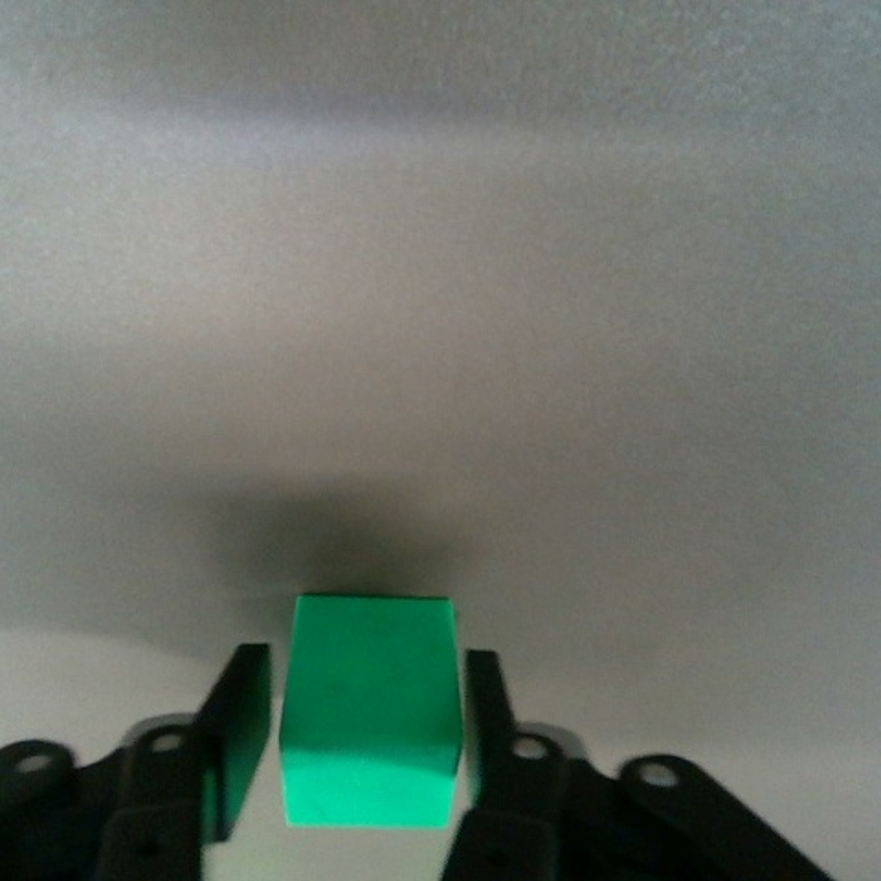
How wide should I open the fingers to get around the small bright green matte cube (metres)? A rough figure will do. 0.03 m
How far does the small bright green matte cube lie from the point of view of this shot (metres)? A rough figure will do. 0.13 m
